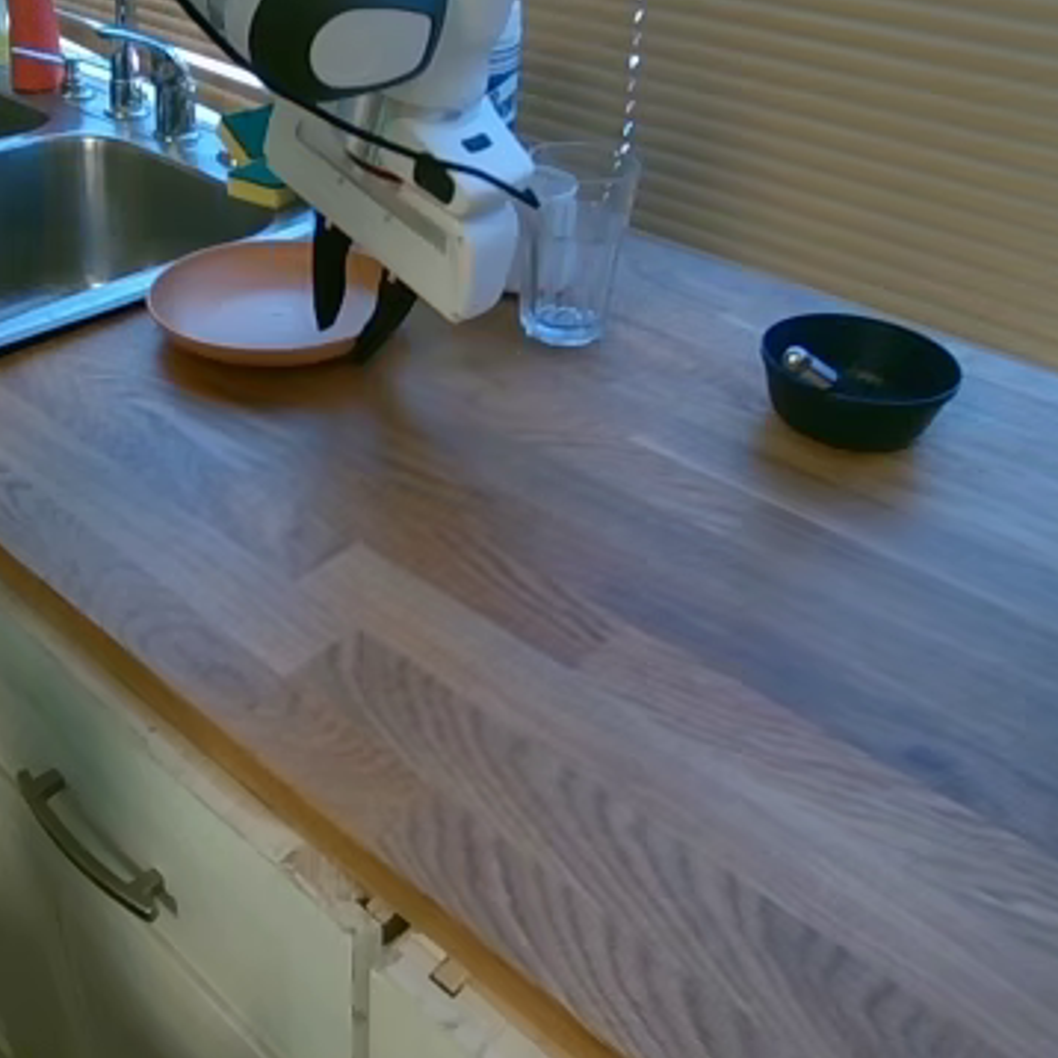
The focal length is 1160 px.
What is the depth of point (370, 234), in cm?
74.5
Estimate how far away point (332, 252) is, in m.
0.792
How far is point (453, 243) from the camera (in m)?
0.692
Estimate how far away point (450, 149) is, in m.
0.662
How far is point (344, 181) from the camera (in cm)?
74.4
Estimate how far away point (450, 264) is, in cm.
70.1
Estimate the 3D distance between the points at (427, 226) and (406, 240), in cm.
2.0
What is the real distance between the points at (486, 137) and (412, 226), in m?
0.071
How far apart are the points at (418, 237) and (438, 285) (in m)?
0.032
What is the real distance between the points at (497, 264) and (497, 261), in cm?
0.2
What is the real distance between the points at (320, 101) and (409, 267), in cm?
15.7
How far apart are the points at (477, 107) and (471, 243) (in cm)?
7.9
